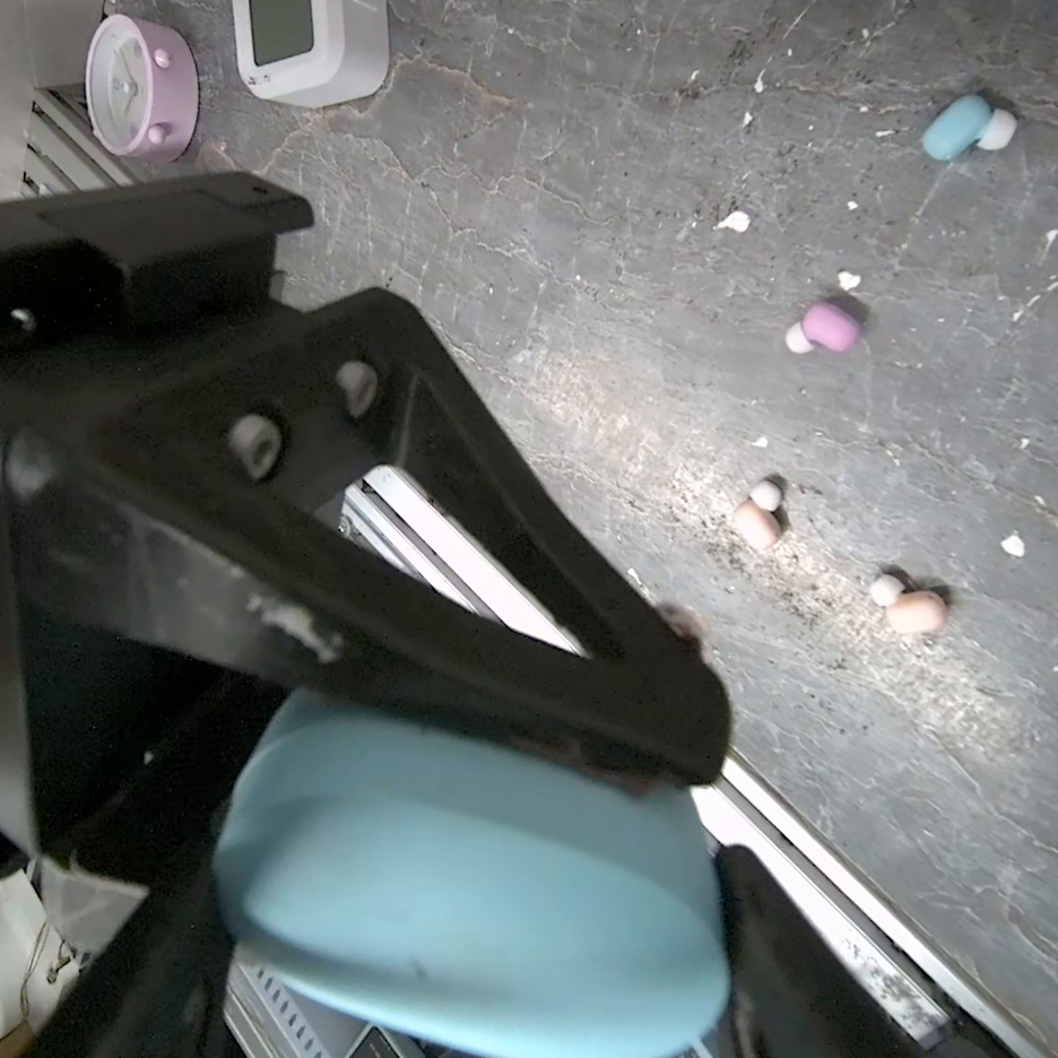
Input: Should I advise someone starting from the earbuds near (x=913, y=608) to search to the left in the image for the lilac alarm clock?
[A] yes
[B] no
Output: A
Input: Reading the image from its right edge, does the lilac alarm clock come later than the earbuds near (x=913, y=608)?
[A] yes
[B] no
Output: A
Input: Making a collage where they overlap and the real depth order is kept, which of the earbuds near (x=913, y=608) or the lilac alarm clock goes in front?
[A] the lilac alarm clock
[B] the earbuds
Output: B
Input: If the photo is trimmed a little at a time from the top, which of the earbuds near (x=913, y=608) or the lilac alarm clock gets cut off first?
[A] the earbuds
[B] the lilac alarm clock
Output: B
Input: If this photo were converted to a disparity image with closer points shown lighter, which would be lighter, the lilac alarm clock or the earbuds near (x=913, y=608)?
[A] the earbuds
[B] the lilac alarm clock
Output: A
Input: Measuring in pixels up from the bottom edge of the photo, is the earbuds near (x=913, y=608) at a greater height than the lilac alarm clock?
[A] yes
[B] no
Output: B
